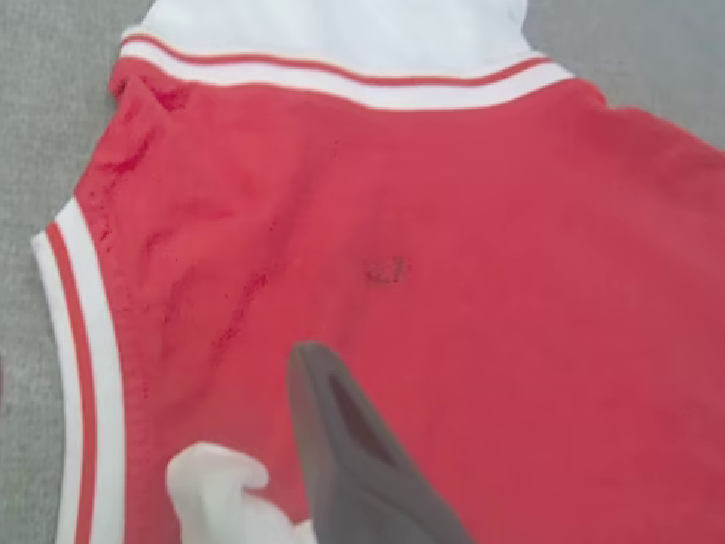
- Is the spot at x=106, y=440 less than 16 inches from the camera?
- yes
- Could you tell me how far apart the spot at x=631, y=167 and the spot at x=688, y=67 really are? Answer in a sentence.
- The Euclidean distance from the spot at x=631, y=167 to the spot at x=688, y=67 measures 3.5 inches.
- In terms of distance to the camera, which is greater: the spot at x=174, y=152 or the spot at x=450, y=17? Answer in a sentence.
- Of the spot at x=174, y=152 and the spot at x=450, y=17, the more remote from the camera is the spot at x=450, y=17.
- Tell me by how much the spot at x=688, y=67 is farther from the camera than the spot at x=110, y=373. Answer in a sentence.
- The distance from the camera to the spot at x=688, y=67 exceeds that to the spot at x=110, y=373 by 7.7 inches.
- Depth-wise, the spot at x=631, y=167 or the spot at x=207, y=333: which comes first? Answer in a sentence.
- Between the spot at x=631, y=167 and the spot at x=207, y=333, the lens is nearest to the spot at x=207, y=333.
